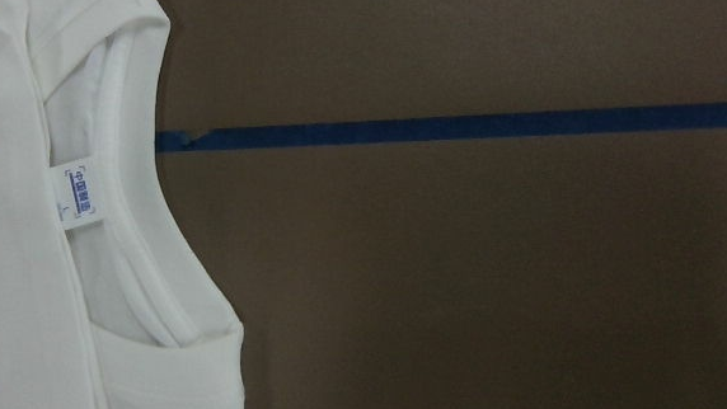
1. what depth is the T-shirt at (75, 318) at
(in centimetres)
26.4
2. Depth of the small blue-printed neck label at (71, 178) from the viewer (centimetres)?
27.7
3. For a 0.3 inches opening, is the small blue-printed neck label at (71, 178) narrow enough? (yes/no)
no
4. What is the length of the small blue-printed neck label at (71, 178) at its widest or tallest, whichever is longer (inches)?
1.2
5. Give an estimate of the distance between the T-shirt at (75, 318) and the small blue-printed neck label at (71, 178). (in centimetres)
6.4
